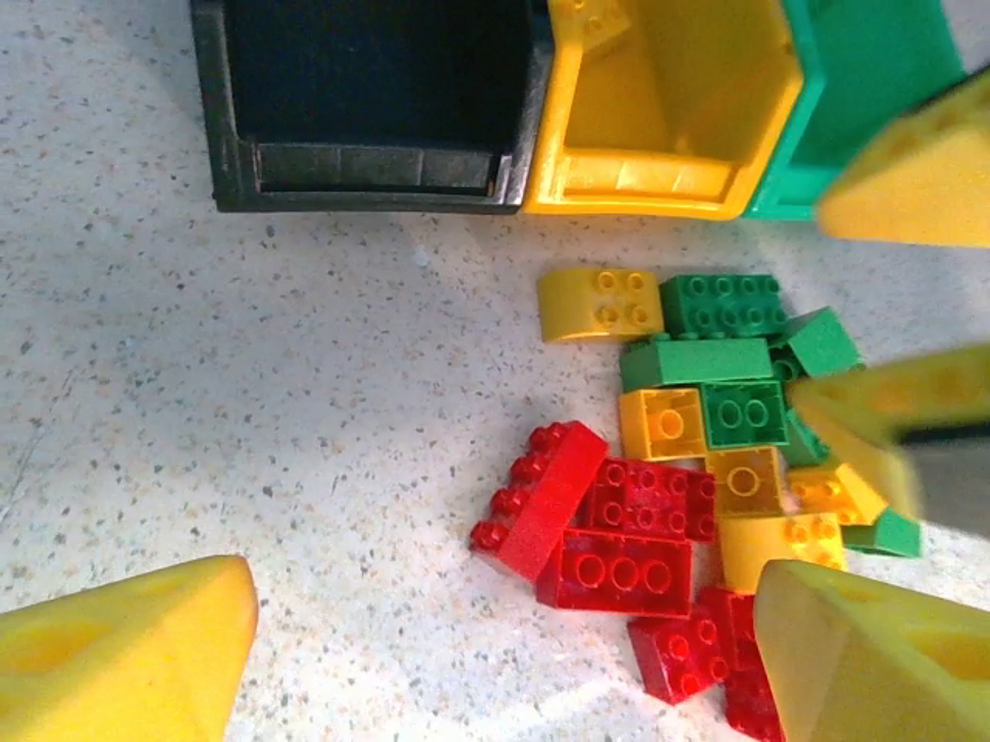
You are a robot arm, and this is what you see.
> To drag the yellow container @ (x=672, y=96) toward the middle of the image, which side of it do you hold, left or right?
(A) right
(B) left
B
> To get the yellow container @ (x=672, y=96) out of the picture by the longest sideways route, do I slide it right or left?
(A) right
(B) left
B
